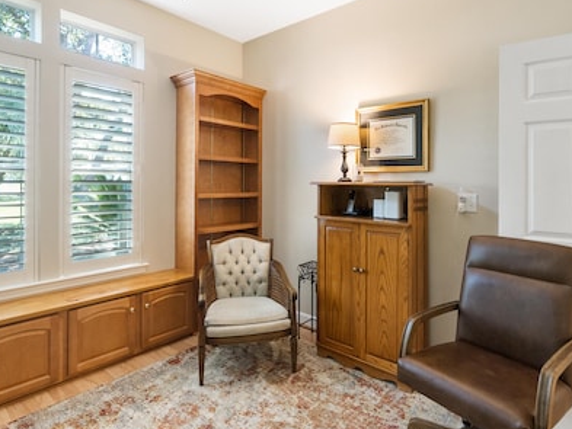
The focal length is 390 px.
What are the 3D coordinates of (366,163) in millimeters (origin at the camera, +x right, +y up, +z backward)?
(674, 419, -3184)

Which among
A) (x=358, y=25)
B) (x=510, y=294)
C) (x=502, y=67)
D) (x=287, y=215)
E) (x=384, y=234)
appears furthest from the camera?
(x=287, y=215)

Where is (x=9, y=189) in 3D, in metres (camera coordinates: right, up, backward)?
(-1.88, 0.16, -2.78)

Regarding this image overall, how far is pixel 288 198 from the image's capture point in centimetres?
389

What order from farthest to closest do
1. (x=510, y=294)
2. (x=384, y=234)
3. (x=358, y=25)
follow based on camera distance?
1. (x=358, y=25)
2. (x=384, y=234)
3. (x=510, y=294)

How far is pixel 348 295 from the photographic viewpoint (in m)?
2.85

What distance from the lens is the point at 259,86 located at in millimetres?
4134

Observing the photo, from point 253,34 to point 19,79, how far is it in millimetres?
2160

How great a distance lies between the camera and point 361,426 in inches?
84.3

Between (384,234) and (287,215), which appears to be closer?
(384,234)

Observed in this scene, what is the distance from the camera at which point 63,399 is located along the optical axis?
2.55 meters

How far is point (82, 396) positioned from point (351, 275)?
1974 mm

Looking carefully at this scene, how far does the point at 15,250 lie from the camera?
2828 mm

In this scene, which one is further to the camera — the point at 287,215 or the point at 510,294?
the point at 287,215

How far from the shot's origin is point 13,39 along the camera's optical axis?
9.15ft

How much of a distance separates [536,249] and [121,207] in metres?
3.07

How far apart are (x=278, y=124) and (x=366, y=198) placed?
133 centimetres

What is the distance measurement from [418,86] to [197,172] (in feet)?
6.58

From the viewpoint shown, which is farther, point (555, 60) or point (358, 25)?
point (358, 25)

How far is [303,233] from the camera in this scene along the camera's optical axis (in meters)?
3.77

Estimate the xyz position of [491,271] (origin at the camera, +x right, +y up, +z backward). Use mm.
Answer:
(1077, -298, -1948)

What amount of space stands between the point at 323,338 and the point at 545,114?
6.99 feet

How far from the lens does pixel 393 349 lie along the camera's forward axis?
102 inches
